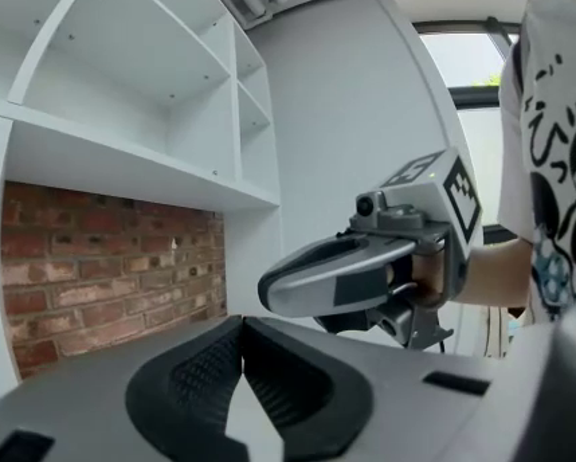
Tell me the distance between the camera and point (212, 57). Give it in centimetres. Answer in a sentence.
Measured from the camera, point (212, 57) is 35.4 cm away.
Tell me the distance from the viewpoint to point (332, 210). Give it in centimetres. Answer in a sentence.
The camera sees point (332, 210) at a depth of 94.5 cm.
Checking: how far is point (355, 47) from my camera right now? Give it in centimetres. Answer in a sentence.
The distance between the lens and point (355, 47) is 91.8 cm.
